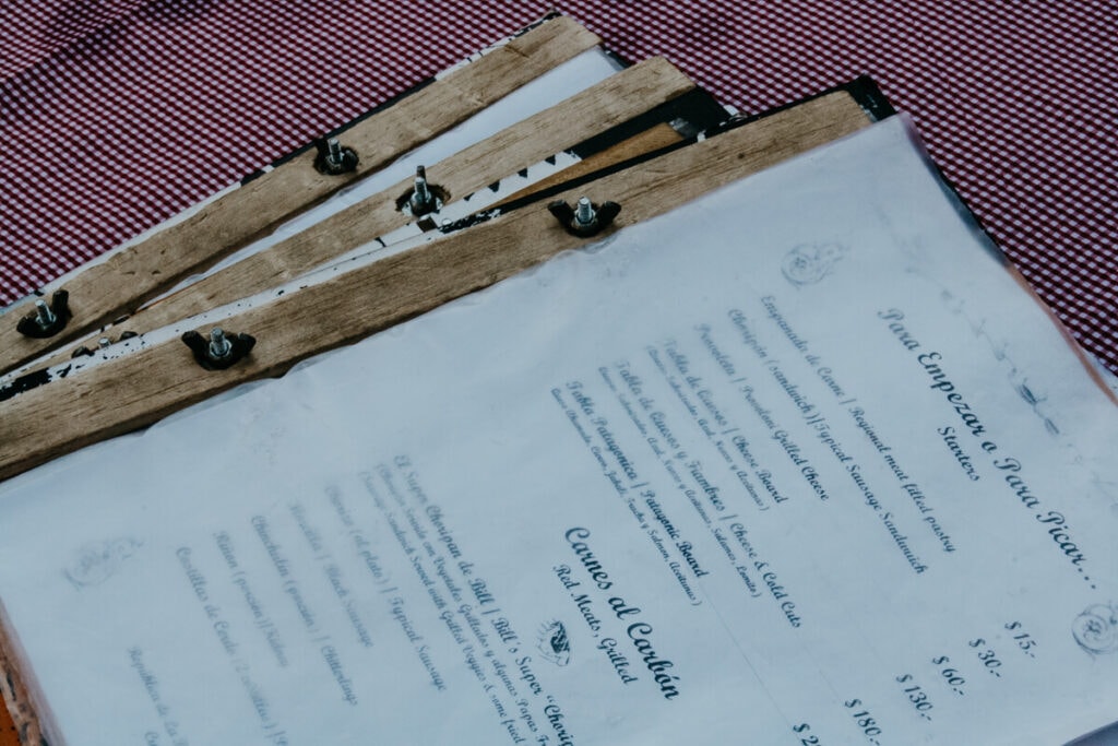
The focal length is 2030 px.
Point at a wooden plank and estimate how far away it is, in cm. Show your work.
Pixel: (443, 174)
Opposite edges: (36, 366), (680, 75)
Apparent size = √((680 − 36)² + (366 − 75)²) = 707 px
True size ≈ 24.5 cm
Distance from the camera = focal length × true size ÷ apparent size = 2030 × 24.5 ÷ 707 = 70.3 cm
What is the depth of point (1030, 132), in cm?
82.1
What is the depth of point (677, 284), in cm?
62.1
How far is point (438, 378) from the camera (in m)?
0.607
